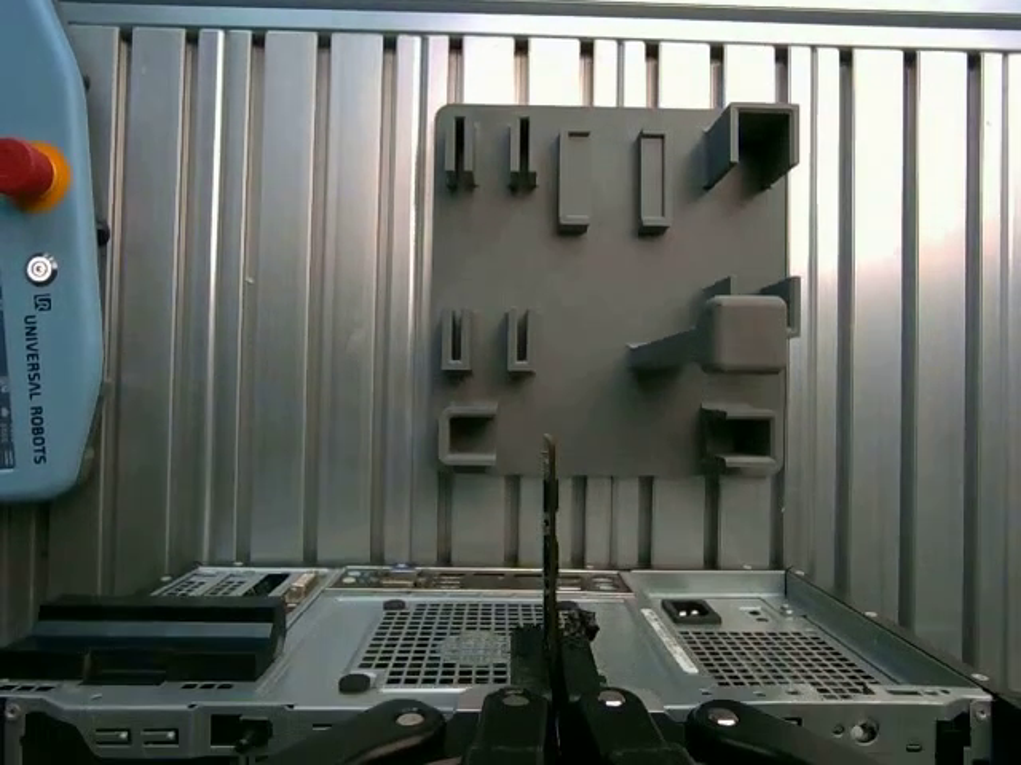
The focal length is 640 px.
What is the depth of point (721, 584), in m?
0.363
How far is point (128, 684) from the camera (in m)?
0.213
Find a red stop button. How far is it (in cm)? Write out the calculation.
Position in the image: (26, 168)
Endpoints: (27, 142), (27, 203)
Size in the image = 203 − 142 = 61 px
Actual size ≈ 3.0 cm
Depth = focal length × actual size / size in the image = 640 × 3.0 / 61 = 31.5 cm
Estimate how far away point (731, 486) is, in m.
0.375
